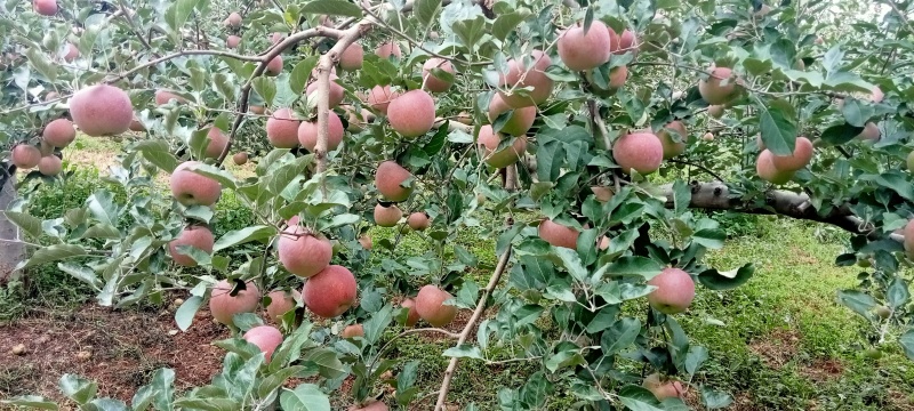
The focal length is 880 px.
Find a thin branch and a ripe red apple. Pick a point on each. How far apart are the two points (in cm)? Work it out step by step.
Thin branch: at (184, 54), depth ≈ 115.2 cm
Ripe red apple: at (102, 110), depth ≈ 115.1 cm
Offset in the image plane ≈ 12.9 cm
Depth offset = 115.2 - 115.1 = 0.1 cm
Distance = √(offset in the image plane² + depth offset²) = √(12.9² + 0.1²) = 12.9 cm
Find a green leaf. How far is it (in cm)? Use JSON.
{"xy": [53, 255], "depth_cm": 103.1}
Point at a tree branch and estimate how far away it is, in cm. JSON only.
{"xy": [774, 207], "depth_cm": 143.1}
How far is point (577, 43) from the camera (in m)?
0.965
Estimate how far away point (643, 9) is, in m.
1.047
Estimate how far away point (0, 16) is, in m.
1.848
